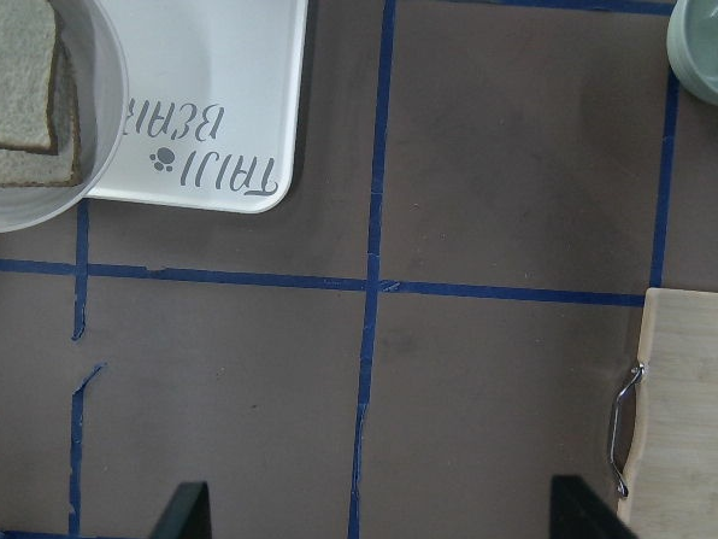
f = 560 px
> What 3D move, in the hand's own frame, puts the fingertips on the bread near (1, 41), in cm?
Left by 21.8 cm / up by 18.9 cm / forward by 20.4 cm.
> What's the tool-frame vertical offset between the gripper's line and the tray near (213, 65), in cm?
Up by 20.5 cm.
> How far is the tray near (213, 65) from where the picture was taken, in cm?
45.4 cm.
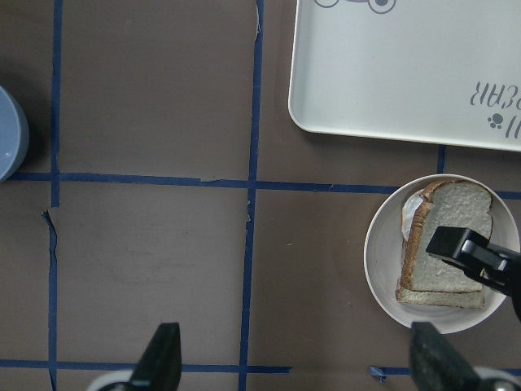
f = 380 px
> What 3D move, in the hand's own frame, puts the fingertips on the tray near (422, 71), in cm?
Right by 18.4 cm / up by 17.8 cm / forward by 33.6 cm.
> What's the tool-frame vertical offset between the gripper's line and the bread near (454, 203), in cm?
Up by 1.9 cm.
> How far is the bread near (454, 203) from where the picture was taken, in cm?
43.6 cm.
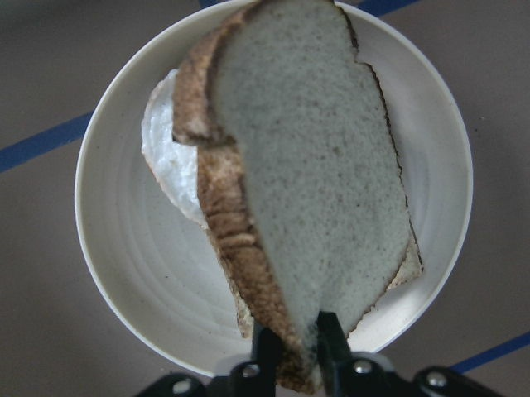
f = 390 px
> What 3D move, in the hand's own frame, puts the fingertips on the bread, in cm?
Right by 0.1 cm / up by 5.9 cm / back by 1.5 cm.
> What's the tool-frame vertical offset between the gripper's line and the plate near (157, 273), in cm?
Up by 1.1 cm.
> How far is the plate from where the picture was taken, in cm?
21.0 cm.
